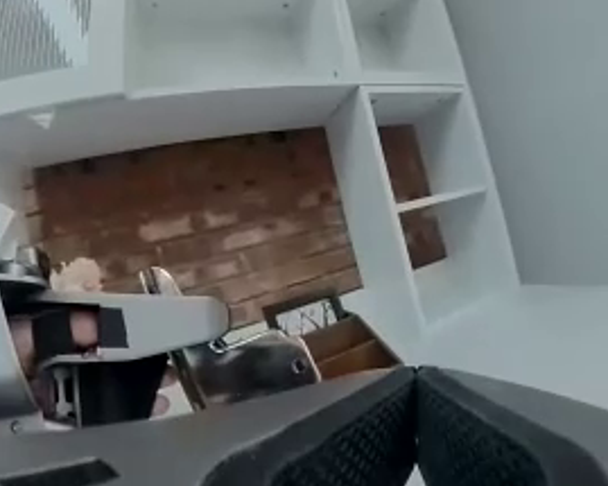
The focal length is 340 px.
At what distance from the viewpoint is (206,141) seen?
2.809 ft

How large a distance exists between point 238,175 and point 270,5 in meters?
0.440

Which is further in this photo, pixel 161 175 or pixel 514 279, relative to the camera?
pixel 161 175

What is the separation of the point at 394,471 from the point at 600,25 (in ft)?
3.236

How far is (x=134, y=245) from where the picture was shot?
808 mm

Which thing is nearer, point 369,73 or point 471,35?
point 369,73

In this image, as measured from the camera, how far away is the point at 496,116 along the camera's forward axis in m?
0.894

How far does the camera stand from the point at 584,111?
0.623 metres

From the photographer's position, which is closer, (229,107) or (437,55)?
(229,107)

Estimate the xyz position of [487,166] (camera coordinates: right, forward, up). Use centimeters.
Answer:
(41.7, 69.4, 17.6)

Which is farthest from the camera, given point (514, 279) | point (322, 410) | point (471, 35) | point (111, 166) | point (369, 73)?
point (471, 35)

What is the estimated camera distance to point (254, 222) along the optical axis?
876mm

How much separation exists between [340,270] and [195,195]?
0.409 meters

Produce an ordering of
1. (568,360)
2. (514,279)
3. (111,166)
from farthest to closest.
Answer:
(111,166), (514,279), (568,360)

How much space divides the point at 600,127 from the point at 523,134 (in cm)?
24.1

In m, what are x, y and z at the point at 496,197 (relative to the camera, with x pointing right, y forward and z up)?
(0.435, 0.690, 0.099)

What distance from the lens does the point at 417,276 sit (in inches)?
35.12

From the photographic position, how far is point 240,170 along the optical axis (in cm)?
87.3

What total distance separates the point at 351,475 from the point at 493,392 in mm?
43

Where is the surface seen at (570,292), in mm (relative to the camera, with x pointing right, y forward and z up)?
(523, 547, -118)

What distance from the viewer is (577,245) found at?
742 mm

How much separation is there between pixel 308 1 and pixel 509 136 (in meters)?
0.696

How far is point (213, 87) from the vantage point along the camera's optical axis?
55.3 centimetres
